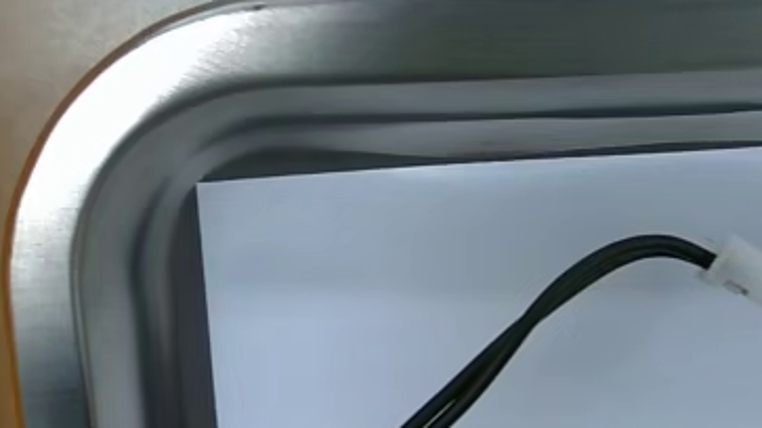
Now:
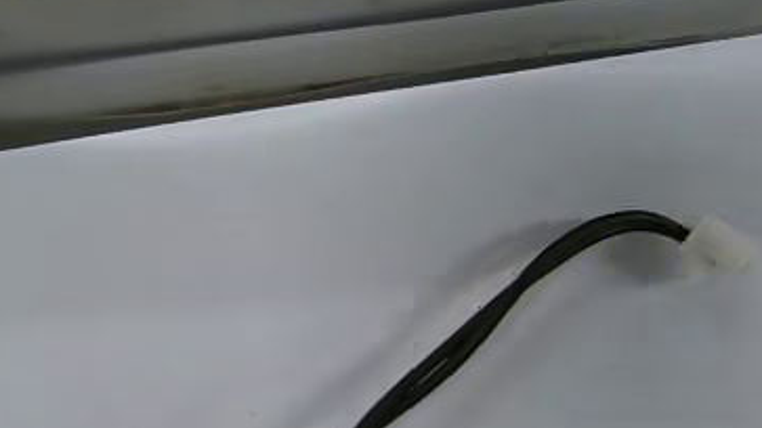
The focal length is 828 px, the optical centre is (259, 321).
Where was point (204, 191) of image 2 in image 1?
[467, 213]
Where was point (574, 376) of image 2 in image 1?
[711, 371]
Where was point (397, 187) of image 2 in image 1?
[604, 223]
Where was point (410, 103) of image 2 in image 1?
[622, 165]
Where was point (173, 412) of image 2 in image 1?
[419, 370]
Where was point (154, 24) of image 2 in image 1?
[490, 104]
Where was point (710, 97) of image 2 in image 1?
out of view
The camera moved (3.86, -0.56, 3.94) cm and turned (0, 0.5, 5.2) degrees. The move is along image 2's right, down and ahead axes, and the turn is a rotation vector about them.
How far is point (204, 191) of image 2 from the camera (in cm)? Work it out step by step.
Same point in image 1: (467, 213)
Lens distortion: small
Corrected for the turn = (467, 213) rotated by (0, -0.5, -5.2) degrees = (449, 195)
Disparity in x = 449 - 204 = 245 px
Pixels from centre = 449 - 259 = 190 px
Depth = (focal length * move right - pixels from centre * move ahead) / disparity = (828 * 3.86 - 190 * 3.94) / 245 = (3196.08 - 748.6) / 245 = 2447.48 / 245 = 10.0 cm
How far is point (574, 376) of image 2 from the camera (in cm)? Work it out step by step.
Same point in image 1: (711, 371)
Lens distortion: small
Corrected for the turn = (711, 371) rotated by (0, -0.5, -5.2) degrees = (704, 330)
Disparity in x = 704 - 574 = 130 px
Pixels from centre = 704 - 259 = 445 px
Depth = (focal length * move right - pixels from centre * move ahead) / disparity = (828 * 3.86 - 445 * 3.94) / 130 = (3196.08 - 1753.3) / 130 = 1442.78 / 130 = 11.1 cm
